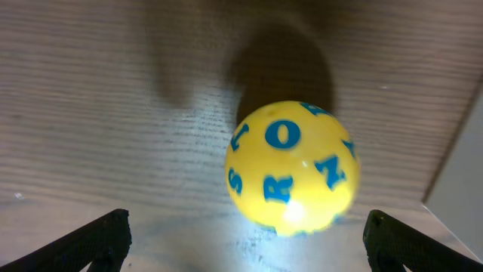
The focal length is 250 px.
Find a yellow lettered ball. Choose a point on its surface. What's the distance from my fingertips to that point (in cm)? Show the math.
Where the fingertips would meet: at (240, 223), depth ~ 9.5 cm
Yellow lettered ball: at (292, 168), depth ~ 9.4 cm
Ahead = object depth - fingertip depth = 9.4 - 9.5 = -0.1 cm
Right of the fingertips ~ 2.0 cm
Down from the fingertips ~ -2.1 cm
Straight-line distance = sqrt(ahead**2 + right**2 + down**2) = sqrt((-0.1)**2 + 2.0**2 + (-2.1)**2) = 2.9 cm
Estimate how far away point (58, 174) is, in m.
0.165
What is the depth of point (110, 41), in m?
0.131
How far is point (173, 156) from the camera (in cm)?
16.0
